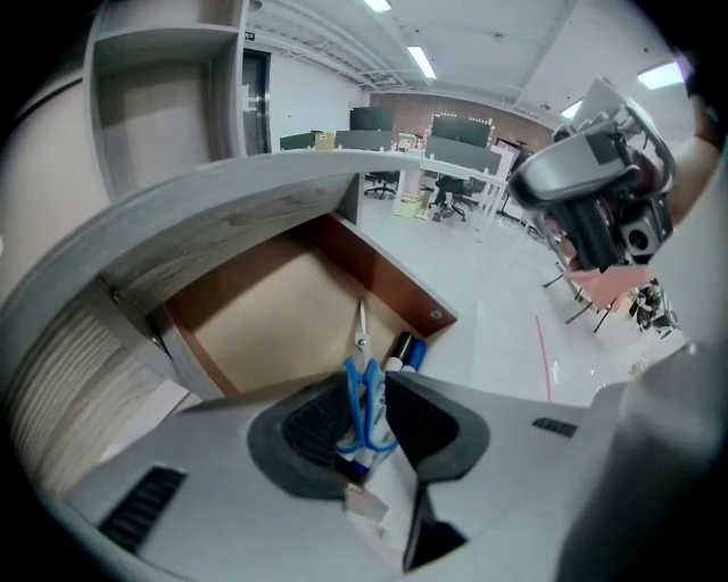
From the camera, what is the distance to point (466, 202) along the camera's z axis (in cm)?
261.0

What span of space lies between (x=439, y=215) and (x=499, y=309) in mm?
1403

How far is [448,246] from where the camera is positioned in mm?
1436

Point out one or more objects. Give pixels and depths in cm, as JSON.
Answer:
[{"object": "drawer", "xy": [391, 280], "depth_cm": 16.7}]

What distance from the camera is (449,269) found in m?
1.182

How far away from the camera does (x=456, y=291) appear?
1028 mm

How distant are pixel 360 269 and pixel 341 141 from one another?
6.785 ft

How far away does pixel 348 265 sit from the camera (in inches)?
7.04

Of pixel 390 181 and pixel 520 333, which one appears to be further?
pixel 390 181

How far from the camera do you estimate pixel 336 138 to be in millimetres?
1470

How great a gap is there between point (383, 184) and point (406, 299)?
281.4 centimetres

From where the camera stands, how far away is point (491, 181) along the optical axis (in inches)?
42.44

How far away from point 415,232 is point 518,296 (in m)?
1.045

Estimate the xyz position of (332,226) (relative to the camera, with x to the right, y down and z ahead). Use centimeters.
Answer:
(-3.4, -6.5, 16.3)

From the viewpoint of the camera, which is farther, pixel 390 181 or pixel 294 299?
pixel 390 181

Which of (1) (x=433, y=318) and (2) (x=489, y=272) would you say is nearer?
(1) (x=433, y=318)

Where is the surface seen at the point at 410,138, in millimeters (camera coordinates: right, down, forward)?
(410, -1464, 1277)

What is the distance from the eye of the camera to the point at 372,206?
2.066 m
